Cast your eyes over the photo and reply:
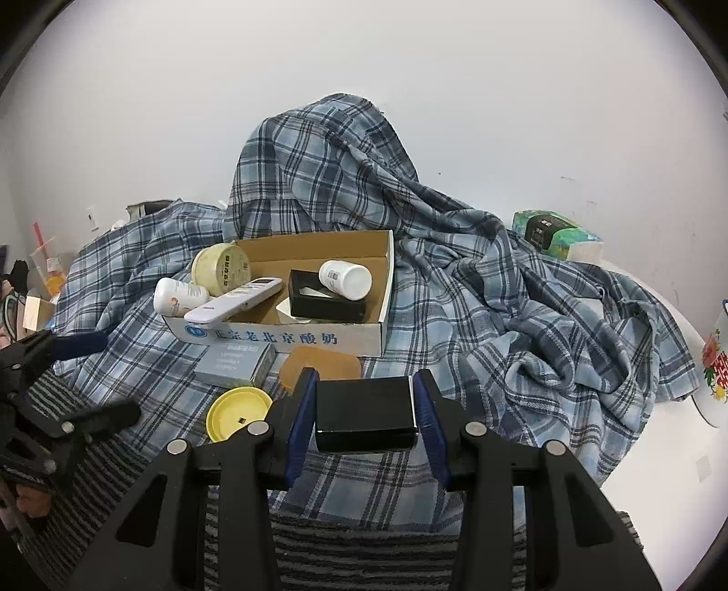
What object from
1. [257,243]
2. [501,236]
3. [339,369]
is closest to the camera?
[339,369]

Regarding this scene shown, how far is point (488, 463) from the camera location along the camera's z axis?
6.1 centimetres

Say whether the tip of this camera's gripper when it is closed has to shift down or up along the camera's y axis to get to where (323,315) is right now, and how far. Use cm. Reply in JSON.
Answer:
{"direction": "up", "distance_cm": 2.6}

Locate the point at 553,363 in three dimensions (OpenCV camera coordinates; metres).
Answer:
(0.141, 0.044, 0.168)

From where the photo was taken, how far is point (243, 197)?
349 mm

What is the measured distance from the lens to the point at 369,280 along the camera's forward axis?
25.4 centimetres

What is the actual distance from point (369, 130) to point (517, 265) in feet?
0.811

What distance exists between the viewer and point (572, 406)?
164 millimetres

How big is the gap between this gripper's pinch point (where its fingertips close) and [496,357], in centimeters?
11.4

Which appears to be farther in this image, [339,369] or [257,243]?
[257,243]

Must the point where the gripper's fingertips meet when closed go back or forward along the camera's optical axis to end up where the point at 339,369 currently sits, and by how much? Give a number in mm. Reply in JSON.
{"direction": "forward", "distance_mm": 82}

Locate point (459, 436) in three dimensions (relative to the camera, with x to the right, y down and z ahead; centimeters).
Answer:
(3.0, 4.1, 7.6)

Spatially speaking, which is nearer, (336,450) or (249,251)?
(336,450)

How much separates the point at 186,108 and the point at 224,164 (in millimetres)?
181

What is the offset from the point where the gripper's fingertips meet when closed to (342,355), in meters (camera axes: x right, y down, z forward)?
(-0.017, 0.004, 0.091)

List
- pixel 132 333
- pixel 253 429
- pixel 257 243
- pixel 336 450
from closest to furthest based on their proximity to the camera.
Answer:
pixel 253 429, pixel 336 450, pixel 132 333, pixel 257 243

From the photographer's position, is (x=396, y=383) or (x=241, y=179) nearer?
(x=396, y=383)

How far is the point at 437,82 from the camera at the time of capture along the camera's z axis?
13.44 inches

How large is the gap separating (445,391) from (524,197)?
422mm

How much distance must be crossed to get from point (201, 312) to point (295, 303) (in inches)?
3.47

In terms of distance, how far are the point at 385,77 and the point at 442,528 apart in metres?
0.555

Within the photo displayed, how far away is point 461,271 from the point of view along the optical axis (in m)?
0.299

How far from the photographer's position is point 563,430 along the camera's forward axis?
0.143 m

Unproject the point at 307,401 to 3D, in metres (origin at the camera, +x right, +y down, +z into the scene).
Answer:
(-0.021, 0.037, 0.099)

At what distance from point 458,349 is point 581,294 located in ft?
0.691

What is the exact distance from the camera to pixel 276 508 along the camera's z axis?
134 millimetres

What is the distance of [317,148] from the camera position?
0.314 meters
